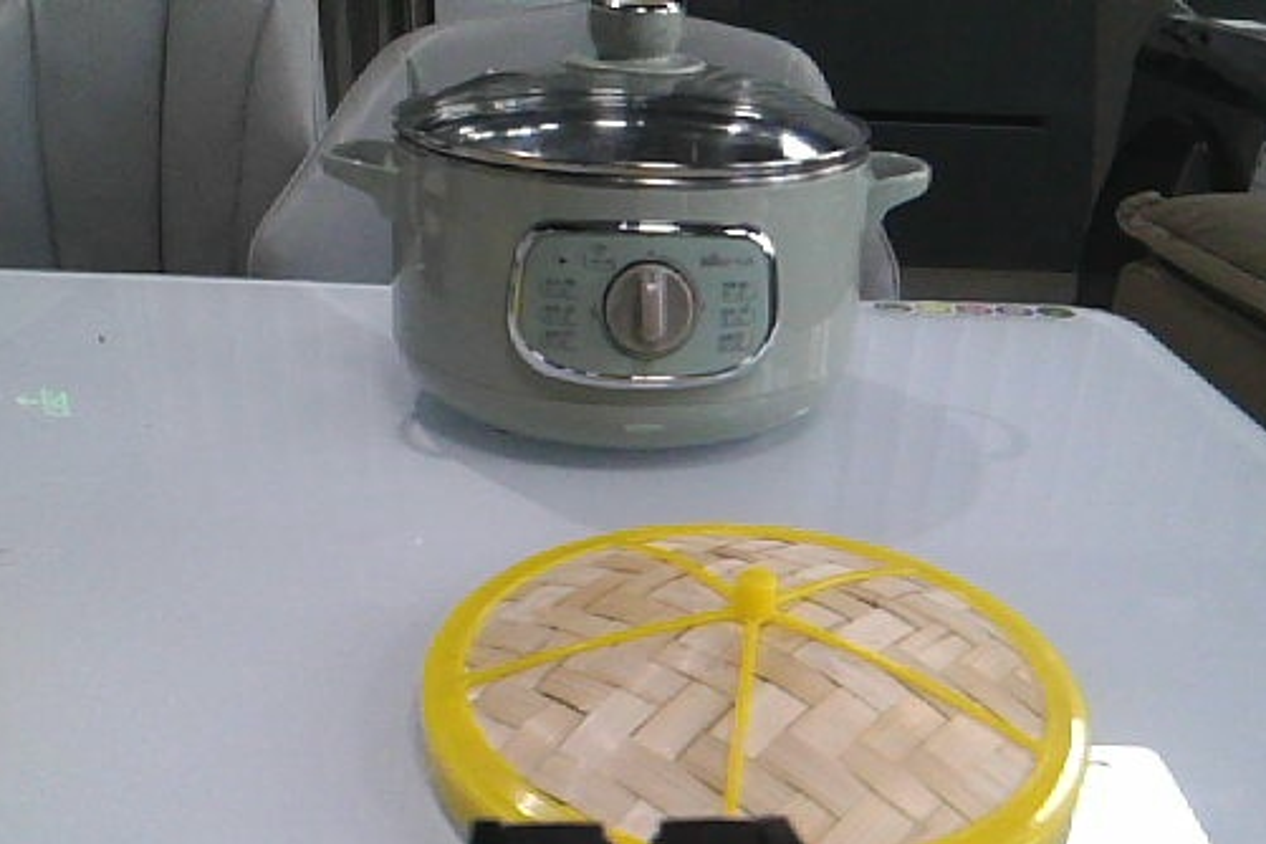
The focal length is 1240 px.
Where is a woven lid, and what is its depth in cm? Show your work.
Position in the image: (635, 681)
Opposite edges: (444, 631), (1076, 792)
Size in pixels = sqrt((1076 - 444)^2 + (792 - 631)^2) = 652 px
Real size: about 21.1 cm
Distance = focal length * real size / size in pixels = 1240 * 21.1 / 652 = 40.1 cm
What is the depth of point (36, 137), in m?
1.459
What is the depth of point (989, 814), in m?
0.359
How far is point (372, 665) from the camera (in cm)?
45.2
